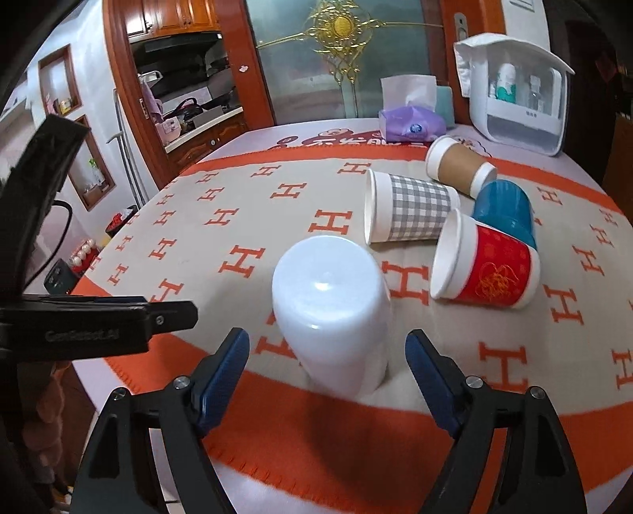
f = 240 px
Camera distance of the surface at column 347, row 102? No need to be exact. Reply in plain English.

It's roughly 69cm from the lens.

Depth to the surface at column 394, row 260, please. No need to be exact. Reply in plain English.

Looks like 23cm.

How far from the camera would you say the surface at column 318, row 296 is? No need to be exact. Reply in plain English.

Somewhere near 10cm.

If I drew a straight line from the surface at column 514, row 239 to the surface at column 318, row 296, how long would it be? No need to be exact. Reply in plain English.

Looks like 16cm.

Which one is less deep in the scene, the surface at column 142, row 263 or the surface at column 507, row 361? Reply in plain English.

the surface at column 507, row 361

whats closer to the camera the surface at column 442, row 103 or the surface at column 514, row 239
Reply in plain English.

The surface at column 514, row 239.

Let me check the distance from the surface at column 142, row 263 to the surface at column 507, row 361. No need to be exact. Reply in plain English.

Approximately 48cm.

